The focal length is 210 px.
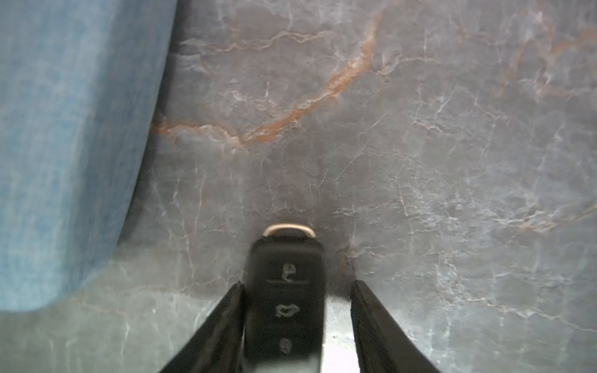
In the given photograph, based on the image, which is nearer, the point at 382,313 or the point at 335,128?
the point at 382,313

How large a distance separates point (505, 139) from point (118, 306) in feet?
0.632

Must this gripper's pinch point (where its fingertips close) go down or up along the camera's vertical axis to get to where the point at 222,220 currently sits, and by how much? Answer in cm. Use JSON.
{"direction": "up", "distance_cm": 3.2}

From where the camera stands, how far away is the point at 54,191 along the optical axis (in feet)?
0.218

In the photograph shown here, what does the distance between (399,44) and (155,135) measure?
117 mm

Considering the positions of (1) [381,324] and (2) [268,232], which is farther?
(2) [268,232]

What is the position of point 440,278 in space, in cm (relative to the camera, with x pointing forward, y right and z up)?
(9.5, 6.5, -4.2)

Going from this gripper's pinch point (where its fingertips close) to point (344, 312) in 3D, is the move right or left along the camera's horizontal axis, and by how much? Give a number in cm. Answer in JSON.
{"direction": "right", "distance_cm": 2.1}

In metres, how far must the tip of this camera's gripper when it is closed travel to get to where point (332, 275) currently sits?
0.018

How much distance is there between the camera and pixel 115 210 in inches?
3.36

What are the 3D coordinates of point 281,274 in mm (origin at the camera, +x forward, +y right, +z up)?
(78, -6, -34)

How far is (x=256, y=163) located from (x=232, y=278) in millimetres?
51

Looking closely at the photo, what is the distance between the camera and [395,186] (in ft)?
0.309

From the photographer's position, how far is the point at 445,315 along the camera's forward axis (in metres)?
0.095

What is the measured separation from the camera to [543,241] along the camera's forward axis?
0.094 meters

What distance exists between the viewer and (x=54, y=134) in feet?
0.210

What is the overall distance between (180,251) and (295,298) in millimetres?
58

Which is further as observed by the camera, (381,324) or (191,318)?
(191,318)

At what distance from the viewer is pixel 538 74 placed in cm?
9.3

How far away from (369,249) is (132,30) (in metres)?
0.122

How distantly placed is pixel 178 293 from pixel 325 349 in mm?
72

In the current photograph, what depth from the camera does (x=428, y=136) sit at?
0.094 metres

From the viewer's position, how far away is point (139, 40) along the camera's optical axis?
0.248 feet

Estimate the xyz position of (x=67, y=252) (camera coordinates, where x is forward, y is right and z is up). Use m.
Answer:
(0.074, -0.081, -0.024)

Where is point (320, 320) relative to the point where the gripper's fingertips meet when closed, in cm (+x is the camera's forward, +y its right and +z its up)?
(-1.6, 0.9, 0.0)
